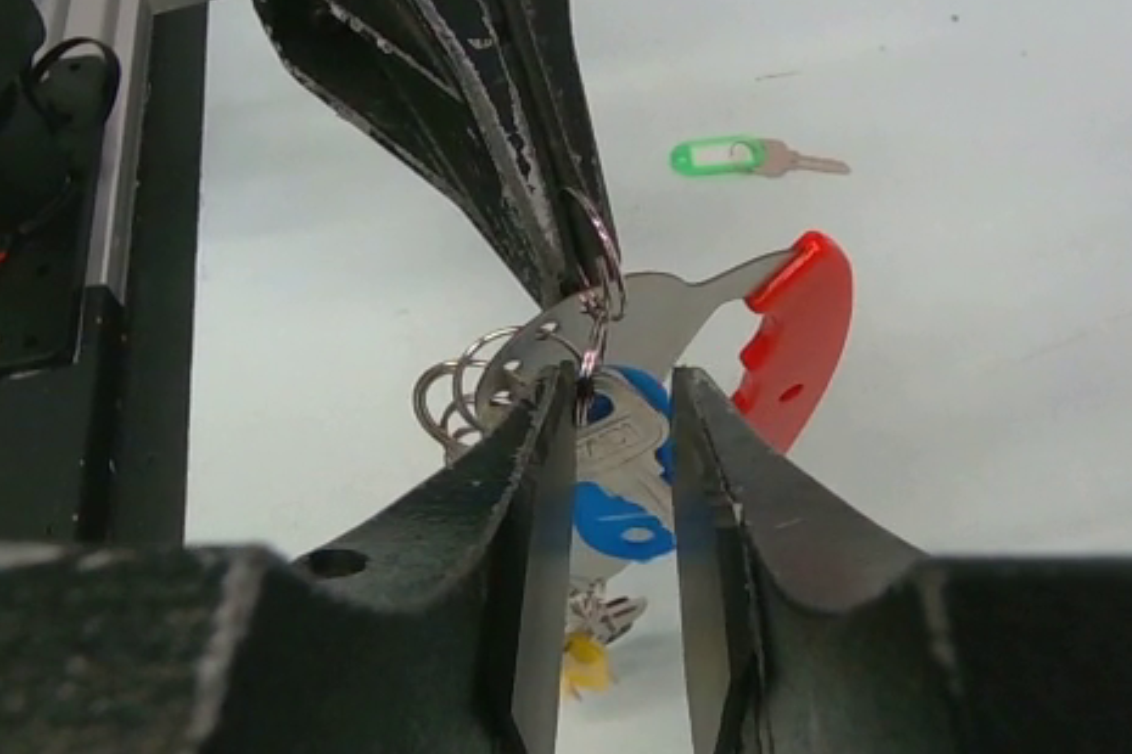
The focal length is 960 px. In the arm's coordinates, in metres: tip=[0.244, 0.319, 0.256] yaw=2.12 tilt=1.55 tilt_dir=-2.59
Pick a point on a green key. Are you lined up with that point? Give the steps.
Green key: pixel (731, 156)
Going straight down, the gripper lands at: (611, 740)
Offset right in the image ~ 0.059 m
Offset up in the image ~ 0.278 m
Image right, in the arm's axes = (cos(yaw), sin(yaw)) = (cos(2.12), sin(2.12)) = (-0.522, 0.853)
Image up, in the arm's axes = (-sin(yaw), cos(yaw)) = (-0.853, -0.522)
Move = offset right * image right + offset up * image up = 0.059 * (-0.522, 0.853) + 0.278 * (-0.853, -0.522) = (-0.268, -0.095) m
Goal = tip + move = (0.244, 0.319) + (-0.268, -0.095) = (-0.024, 0.224) m
Distance to move = sqrt((-0.268)**2 + (-0.095)**2) = 0.284 m
Lined up (within 0.02 m)? 0.284 >= 0.02, so no
